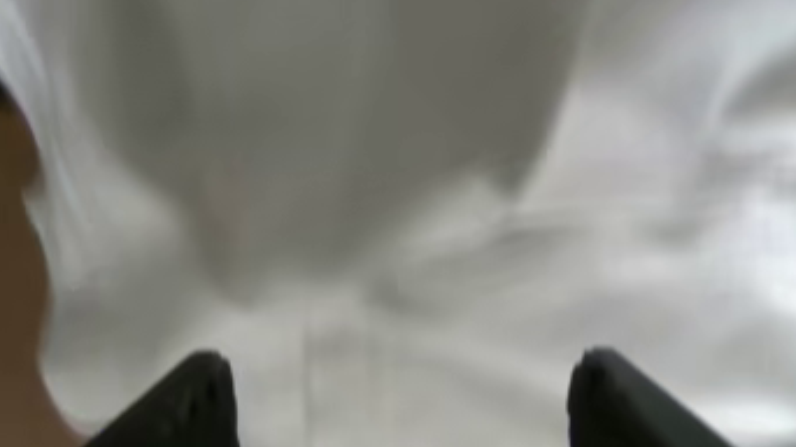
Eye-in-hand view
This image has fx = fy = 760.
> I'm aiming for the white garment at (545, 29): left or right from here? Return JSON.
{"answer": "right"}
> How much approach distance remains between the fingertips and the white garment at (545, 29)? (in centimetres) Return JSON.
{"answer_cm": 7.1}
